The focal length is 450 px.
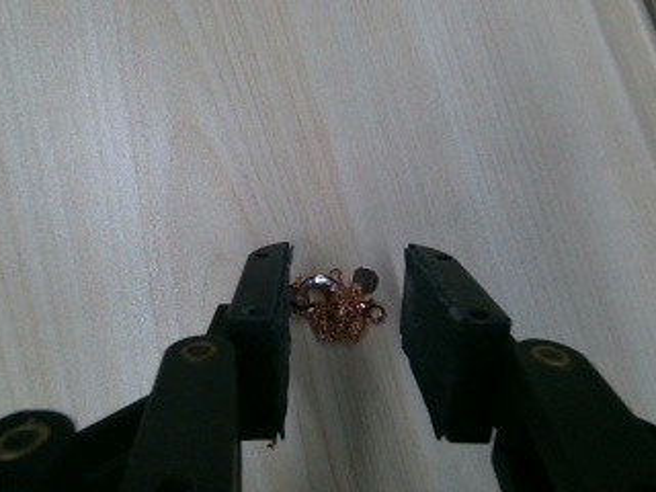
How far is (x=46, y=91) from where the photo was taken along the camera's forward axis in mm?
117

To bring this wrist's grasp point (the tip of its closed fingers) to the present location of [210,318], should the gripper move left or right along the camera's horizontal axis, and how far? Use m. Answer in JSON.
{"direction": "left", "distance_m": 0.033}

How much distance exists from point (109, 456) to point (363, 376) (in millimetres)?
68

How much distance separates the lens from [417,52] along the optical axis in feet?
0.405

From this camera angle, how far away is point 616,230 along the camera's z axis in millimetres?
122

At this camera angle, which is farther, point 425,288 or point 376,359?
point 376,359

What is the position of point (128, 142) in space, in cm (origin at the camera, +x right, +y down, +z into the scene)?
(-5.4, -2.8, 11.7)

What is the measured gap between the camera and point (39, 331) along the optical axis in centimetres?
11.2

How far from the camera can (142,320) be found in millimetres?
114

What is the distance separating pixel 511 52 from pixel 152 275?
0.376 ft

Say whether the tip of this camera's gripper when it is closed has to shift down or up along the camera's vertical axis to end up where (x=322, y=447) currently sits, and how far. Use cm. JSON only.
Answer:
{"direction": "down", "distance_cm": 4.5}

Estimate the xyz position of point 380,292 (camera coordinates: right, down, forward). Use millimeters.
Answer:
(13, 12, 117)

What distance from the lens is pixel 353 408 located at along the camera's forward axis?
0.115m

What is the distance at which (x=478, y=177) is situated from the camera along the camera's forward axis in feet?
0.398

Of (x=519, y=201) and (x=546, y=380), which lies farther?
(x=519, y=201)

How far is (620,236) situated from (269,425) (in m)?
0.104

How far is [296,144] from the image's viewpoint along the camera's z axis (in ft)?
0.392

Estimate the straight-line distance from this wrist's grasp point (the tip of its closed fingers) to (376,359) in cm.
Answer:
2.5

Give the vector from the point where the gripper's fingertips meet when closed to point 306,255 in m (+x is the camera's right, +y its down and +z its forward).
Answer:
(-0.008, -0.004, 0.005)

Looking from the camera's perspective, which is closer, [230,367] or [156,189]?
[230,367]

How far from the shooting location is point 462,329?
68 mm

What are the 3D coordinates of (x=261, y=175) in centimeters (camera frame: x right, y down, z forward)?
(-1.8, -1.9, 11.8)

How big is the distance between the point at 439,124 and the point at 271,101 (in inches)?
1.81

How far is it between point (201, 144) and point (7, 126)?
0.177 feet

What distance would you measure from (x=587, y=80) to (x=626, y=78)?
0.011 meters
